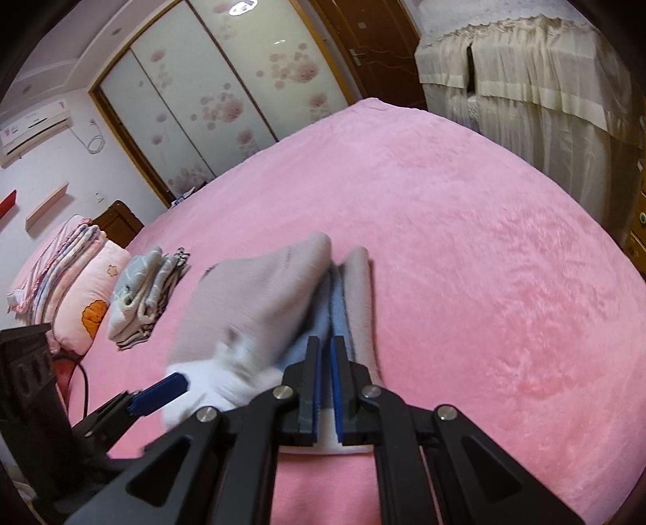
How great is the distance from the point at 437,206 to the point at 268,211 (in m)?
0.382

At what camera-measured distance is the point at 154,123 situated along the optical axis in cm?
163.0

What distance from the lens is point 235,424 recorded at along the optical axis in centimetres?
6.4

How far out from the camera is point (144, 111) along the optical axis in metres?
1.503

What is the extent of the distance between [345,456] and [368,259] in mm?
212

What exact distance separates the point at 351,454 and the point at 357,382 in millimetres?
118

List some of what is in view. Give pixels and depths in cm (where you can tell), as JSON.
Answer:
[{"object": "sweater", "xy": [258, 303]}, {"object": "sliding wardrobe", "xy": [226, 93], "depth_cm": 155.9}, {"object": "pillow", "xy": [93, 299]}]

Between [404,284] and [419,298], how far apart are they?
0.025m

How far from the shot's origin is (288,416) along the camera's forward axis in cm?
7.2

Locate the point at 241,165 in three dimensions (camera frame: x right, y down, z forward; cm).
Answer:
(-51.7, -69.8, 136.2)

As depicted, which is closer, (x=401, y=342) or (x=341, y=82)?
(x=401, y=342)

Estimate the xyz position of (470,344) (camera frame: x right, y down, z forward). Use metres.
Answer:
(0.121, 0.055, 0.176)

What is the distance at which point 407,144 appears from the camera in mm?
458

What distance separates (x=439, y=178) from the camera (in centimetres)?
33.9

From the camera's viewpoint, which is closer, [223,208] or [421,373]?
[421,373]

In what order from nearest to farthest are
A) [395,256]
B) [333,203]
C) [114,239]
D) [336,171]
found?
[395,256], [333,203], [336,171], [114,239]

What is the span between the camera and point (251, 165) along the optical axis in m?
1.173

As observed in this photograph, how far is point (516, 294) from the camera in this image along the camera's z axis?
17.7cm
